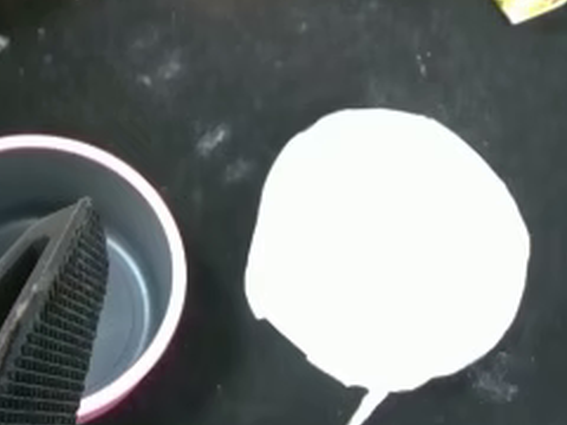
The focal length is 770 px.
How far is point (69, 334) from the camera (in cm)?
10.4
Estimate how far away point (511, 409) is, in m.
0.302
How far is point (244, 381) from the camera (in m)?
0.278
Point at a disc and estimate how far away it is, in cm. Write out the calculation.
Location: (388, 256)
Edge pixels: (299, 132), (462, 370)
Span in pixels = √((462 - 299)² + (370 - 132)²) = 288 px
Physical span ≈ 10.4 cm
Depth = focal length × physical span / span in pixels = 770 × 10.4 / 288 = 27.8 cm
